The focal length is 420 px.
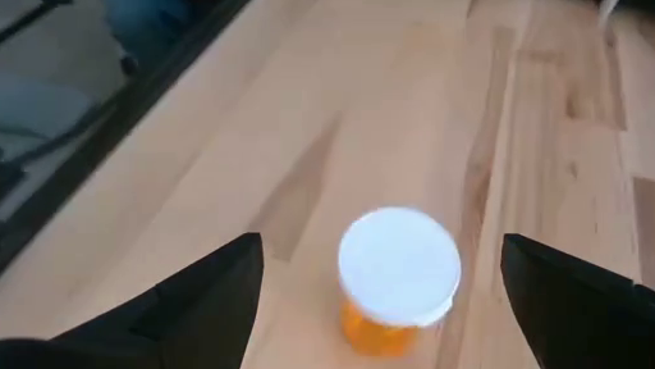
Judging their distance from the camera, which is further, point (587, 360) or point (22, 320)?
point (22, 320)

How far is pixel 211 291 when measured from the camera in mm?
77

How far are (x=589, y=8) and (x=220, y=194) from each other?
37.3cm

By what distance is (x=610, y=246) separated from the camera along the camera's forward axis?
227 millimetres

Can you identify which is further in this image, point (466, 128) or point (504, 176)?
point (466, 128)

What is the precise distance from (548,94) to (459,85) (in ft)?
0.218

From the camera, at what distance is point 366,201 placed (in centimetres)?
24.4

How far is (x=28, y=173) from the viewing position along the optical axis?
234 millimetres

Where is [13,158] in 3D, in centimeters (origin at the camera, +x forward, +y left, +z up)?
(22.4, 16.4, 1.4)

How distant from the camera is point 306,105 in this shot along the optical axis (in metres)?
0.291

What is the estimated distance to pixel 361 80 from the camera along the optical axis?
0.307 m

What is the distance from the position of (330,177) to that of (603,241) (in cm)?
16.2

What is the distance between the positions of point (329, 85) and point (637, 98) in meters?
0.234

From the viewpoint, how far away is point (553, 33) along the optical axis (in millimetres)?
346

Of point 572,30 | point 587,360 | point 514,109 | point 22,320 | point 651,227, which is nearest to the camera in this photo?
point 587,360

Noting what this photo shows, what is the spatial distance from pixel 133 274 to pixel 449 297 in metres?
0.159

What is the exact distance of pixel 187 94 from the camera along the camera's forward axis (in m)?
0.296

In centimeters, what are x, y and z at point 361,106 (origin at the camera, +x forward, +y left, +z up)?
(29.1, -2.4, 5.4)

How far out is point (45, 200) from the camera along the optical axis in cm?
23.9

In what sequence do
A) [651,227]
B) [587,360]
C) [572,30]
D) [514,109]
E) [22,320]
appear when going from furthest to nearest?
[572,30]
[514,109]
[651,227]
[22,320]
[587,360]

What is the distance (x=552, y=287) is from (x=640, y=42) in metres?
0.371

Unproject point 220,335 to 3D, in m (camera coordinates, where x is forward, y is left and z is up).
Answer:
(0.081, 0.020, -0.029)
